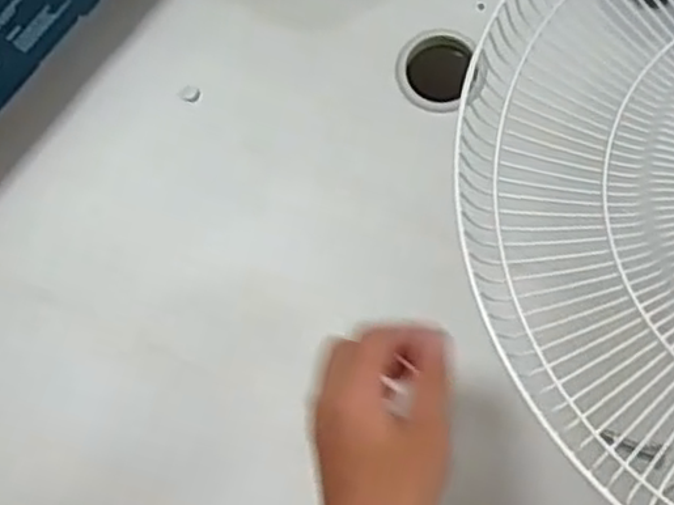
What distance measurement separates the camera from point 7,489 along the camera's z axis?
60.3 centimetres

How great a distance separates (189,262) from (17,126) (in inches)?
6.24

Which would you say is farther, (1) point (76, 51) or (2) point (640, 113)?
(1) point (76, 51)

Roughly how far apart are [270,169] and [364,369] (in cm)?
24.2

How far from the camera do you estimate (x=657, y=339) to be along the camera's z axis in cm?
45.7

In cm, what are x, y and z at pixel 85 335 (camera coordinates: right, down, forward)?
(-17.1, 5.5, 63.6)

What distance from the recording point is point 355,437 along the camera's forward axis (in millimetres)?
470

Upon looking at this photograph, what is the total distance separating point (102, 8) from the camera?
65.9 centimetres

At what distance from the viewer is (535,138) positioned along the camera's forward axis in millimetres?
497

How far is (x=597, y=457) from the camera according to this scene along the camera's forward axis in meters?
0.428

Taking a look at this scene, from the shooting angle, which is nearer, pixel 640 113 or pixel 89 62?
pixel 640 113

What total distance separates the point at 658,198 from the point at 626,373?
0.330ft

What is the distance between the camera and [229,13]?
0.687m

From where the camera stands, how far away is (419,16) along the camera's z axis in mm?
691

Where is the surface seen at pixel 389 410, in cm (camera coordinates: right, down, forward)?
(2.9, 8.4, 48.0)

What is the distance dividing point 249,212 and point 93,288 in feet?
0.401

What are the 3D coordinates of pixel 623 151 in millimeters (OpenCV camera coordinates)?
(166, -58, 492)

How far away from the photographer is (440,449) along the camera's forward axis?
1.538 ft

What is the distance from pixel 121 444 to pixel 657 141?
410 mm

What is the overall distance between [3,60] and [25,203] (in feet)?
0.330
